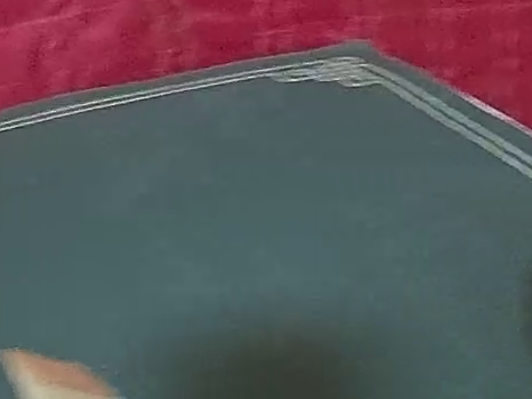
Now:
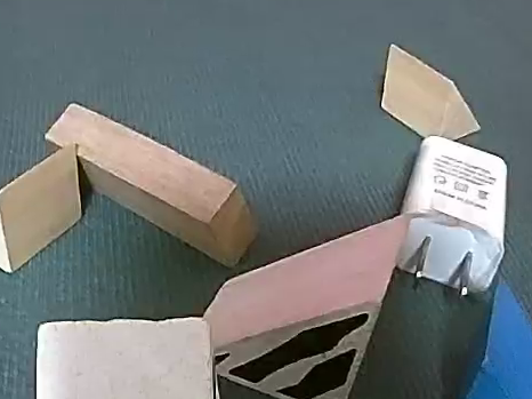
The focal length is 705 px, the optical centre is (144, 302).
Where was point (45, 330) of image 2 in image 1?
out of view
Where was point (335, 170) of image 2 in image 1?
out of view
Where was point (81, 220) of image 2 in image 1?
out of view
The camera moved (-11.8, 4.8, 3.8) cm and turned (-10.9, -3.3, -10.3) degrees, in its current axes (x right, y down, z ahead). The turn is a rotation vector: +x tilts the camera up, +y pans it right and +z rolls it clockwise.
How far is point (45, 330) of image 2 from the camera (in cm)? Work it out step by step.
Same point in image 1: out of view, so can't triangulate
Depth by eye ≈ 11.7 cm
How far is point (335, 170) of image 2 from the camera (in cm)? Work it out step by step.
Same point in image 1: out of view, so can't triangulate
Depth by eye ≈ 22.2 cm
